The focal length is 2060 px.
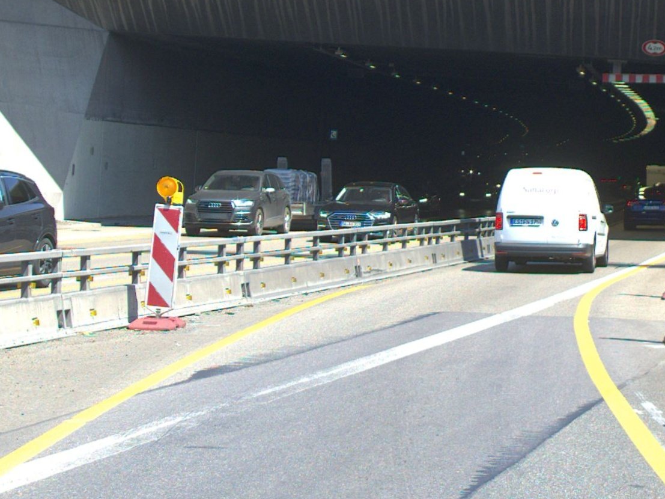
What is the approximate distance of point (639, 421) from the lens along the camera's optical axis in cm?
1345

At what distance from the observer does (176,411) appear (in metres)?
13.3

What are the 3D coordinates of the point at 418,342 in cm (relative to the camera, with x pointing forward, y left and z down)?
(1920, -80, 86)

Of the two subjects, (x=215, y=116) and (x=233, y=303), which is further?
(x=215, y=116)

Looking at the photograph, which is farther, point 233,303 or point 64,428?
point 233,303

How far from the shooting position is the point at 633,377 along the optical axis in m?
16.2

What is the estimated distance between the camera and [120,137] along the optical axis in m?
62.9

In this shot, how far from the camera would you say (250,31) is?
205 ft

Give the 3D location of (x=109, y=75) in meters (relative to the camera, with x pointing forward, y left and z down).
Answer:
(61.97, 6.72, -5.21)

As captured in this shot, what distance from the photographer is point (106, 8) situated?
205ft

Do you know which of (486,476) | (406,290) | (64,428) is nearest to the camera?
(486,476)

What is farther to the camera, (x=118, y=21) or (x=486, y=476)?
(x=118, y=21)

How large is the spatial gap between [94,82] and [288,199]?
10042 mm

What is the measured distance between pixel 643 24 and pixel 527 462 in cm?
4917

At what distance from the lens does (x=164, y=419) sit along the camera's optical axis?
1287 cm

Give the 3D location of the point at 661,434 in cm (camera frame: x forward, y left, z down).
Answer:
(1319, -210, 117)

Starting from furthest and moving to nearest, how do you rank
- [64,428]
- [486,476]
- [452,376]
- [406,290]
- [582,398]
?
[406,290] > [452,376] > [582,398] > [64,428] > [486,476]

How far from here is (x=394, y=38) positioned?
6160cm

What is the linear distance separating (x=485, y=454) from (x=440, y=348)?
711 cm

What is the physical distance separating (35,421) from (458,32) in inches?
1934

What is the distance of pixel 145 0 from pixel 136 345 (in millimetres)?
44387

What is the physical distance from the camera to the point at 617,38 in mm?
60036

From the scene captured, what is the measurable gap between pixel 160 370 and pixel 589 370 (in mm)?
3499
